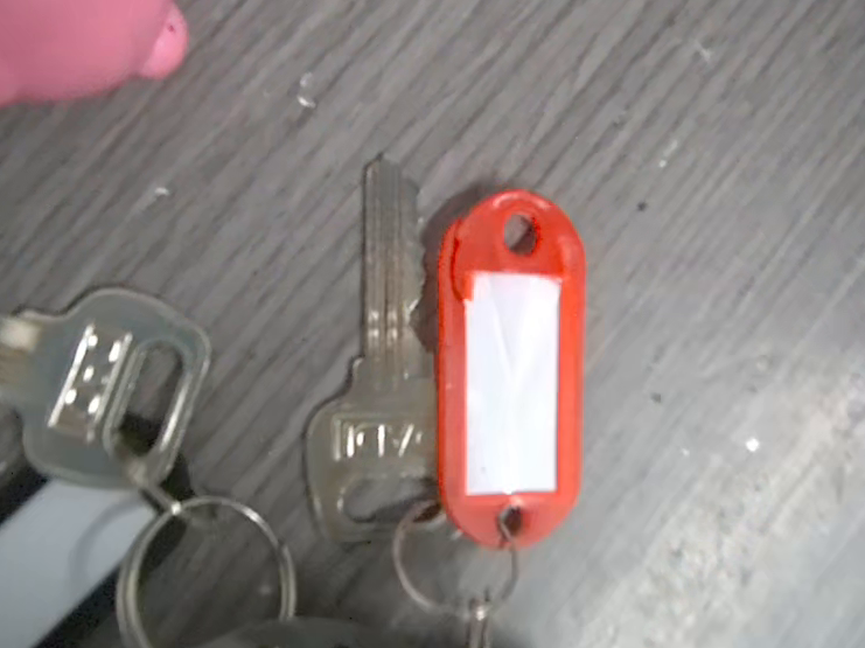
For a vector drawn from the metal key seen at (370, 437) to the red tag seen at (510, 262) in image coordinates, does its horizontal component point right or left?
Answer:
right
Suppose the red tag seen at (510, 262) and the metal key seen at (370, 437) swapped spots. In the image, which side of the metal key seen at (370, 437) would the red tag seen at (510, 262) then be on: left or right?
Answer:
left
